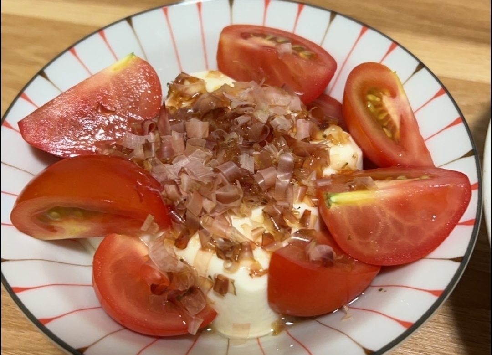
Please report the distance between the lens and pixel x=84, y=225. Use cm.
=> about 27.5cm
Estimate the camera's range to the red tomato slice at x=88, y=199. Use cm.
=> about 25.8cm
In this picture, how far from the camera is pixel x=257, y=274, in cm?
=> about 26.8cm
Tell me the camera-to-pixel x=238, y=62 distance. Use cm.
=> about 33.8cm
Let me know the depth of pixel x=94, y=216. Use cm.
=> about 27.1cm
